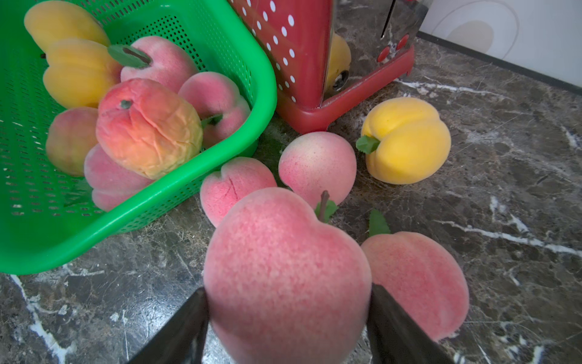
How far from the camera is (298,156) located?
0.19 metres

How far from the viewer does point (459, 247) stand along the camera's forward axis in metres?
0.22

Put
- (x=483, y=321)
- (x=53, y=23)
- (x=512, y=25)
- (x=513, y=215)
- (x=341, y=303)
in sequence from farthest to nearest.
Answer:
(x=512, y=25)
(x=53, y=23)
(x=513, y=215)
(x=483, y=321)
(x=341, y=303)

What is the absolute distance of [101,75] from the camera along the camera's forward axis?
0.23 m

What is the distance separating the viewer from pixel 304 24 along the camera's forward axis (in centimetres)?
14.2

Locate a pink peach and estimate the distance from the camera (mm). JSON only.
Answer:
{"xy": [284, 252], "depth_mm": 76}

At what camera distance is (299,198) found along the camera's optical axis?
9.4 centimetres

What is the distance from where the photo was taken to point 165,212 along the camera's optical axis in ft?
0.79

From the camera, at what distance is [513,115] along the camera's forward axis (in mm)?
253

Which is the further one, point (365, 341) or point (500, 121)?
point (500, 121)

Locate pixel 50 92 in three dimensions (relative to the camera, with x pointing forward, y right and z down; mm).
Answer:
(226, -266, -91)

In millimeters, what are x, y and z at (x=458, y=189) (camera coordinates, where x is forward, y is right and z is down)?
(233, 194, 10)

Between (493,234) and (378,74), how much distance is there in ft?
0.67

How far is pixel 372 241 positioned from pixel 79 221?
288 mm

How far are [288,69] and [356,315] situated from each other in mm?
179

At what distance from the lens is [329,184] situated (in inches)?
7.07

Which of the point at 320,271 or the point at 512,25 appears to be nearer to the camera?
the point at 320,271

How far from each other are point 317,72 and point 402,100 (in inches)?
3.52
